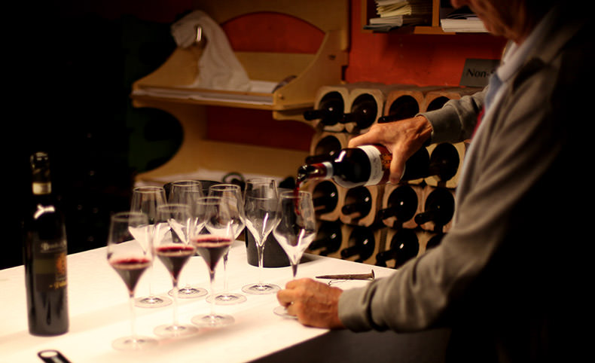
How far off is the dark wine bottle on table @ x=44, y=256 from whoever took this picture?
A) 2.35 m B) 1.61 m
B
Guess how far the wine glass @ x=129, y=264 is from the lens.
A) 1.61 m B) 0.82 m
A
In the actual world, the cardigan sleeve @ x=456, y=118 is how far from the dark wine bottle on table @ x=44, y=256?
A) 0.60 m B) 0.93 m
B
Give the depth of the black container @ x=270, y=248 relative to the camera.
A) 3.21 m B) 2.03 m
B
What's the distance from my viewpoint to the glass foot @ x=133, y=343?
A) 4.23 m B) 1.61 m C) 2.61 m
B
